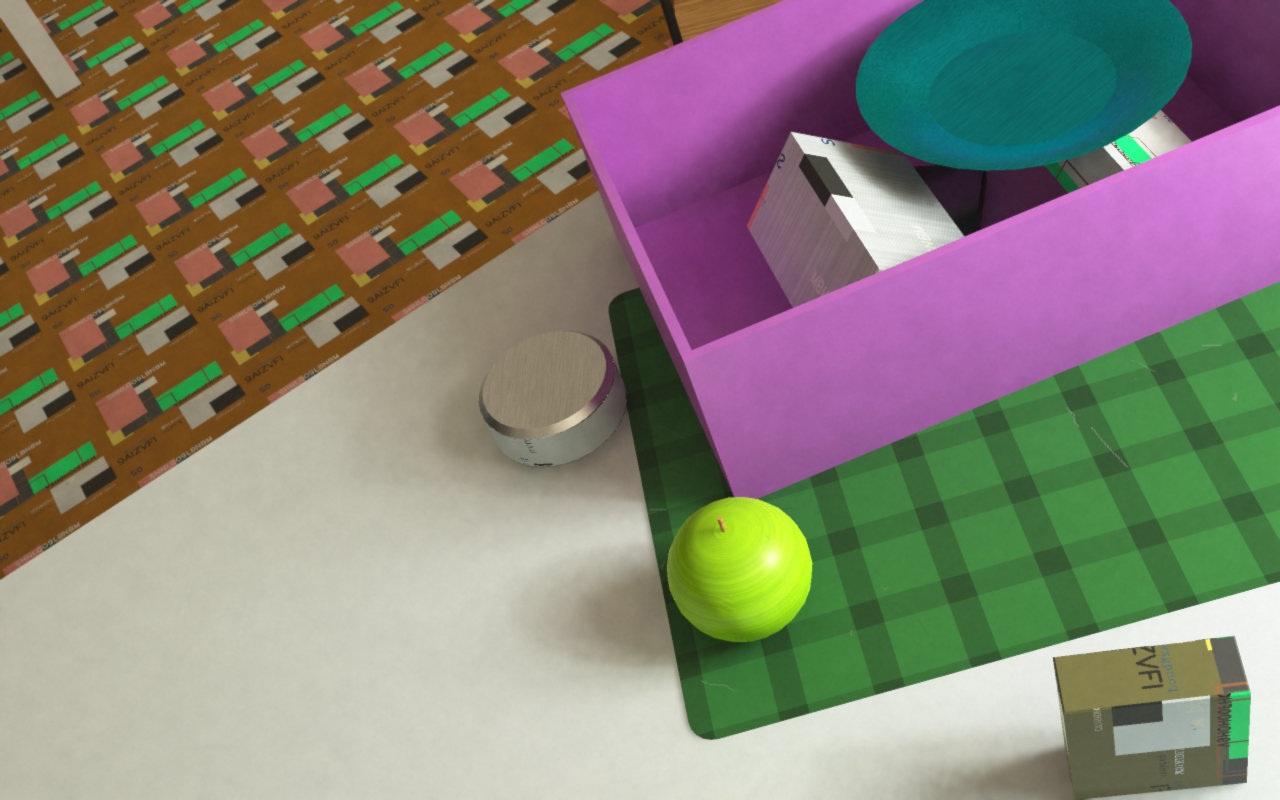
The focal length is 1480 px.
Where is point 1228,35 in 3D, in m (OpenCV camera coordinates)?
(0.346, -0.214, 0.869)

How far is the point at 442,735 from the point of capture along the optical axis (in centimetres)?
77.5

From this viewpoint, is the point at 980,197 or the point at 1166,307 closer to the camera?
the point at 1166,307

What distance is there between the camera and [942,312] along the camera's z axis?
0.760 metres

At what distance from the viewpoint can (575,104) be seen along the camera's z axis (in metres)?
0.903

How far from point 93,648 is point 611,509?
1.064ft

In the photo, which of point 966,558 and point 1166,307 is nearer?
point 966,558

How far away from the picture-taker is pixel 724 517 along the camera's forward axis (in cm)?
73.1

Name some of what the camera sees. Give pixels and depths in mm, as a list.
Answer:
- plate (1020,78): 860 mm

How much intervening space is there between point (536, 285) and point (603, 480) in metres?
0.186

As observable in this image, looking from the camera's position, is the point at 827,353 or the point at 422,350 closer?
the point at 827,353

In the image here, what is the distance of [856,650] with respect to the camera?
2.423 ft

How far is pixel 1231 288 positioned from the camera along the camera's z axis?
0.811 metres

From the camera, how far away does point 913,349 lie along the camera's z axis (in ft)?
2.536

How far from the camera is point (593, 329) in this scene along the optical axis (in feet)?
3.106

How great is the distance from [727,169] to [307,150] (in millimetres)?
1566

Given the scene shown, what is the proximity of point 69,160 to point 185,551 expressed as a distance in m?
1.897

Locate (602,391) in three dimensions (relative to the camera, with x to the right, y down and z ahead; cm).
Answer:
(-2.2, -0.5, 85.9)
